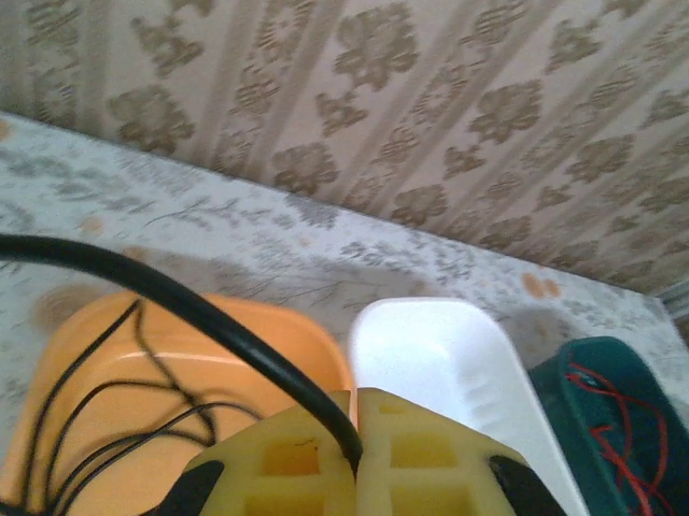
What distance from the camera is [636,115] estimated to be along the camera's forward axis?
1.303 feet

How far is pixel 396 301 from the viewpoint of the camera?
0.318 meters

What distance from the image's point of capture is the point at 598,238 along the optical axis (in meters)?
0.571

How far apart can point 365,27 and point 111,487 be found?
13.22 inches

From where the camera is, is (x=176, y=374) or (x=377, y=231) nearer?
(x=176, y=374)

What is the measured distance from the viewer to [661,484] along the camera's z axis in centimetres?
42.5

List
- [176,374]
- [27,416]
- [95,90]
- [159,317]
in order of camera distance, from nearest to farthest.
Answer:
[27,416]
[159,317]
[176,374]
[95,90]

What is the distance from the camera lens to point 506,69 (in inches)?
13.53

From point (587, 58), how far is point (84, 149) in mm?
415

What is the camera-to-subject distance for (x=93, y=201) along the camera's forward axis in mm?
311

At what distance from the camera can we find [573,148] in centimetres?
42.6

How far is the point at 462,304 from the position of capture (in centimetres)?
35.3

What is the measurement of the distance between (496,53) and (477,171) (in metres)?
0.132

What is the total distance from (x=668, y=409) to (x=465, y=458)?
0.492m

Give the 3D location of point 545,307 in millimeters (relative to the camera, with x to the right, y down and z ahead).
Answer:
(250, 63, 528)

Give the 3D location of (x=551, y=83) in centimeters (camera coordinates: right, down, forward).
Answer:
(17.6, -15.2, 35.9)

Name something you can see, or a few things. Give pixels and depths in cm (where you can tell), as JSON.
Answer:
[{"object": "orange tray", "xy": [282, 328], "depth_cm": 26.9}, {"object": "black cable", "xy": [215, 318]}]

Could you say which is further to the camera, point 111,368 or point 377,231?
point 377,231
